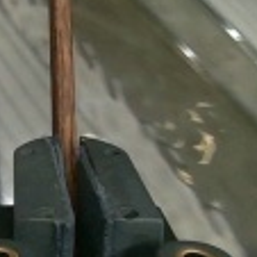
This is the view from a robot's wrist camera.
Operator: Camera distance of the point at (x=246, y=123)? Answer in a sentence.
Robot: From the lens, the point at (x=246, y=123) is about 19.9 cm away.
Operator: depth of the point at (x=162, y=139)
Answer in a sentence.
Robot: In camera coordinates, the point at (x=162, y=139) has a depth of 22.2 cm.
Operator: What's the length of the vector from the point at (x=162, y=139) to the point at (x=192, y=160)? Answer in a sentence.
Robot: The direct distance between the point at (x=162, y=139) and the point at (x=192, y=160) works out to 1.5 cm.
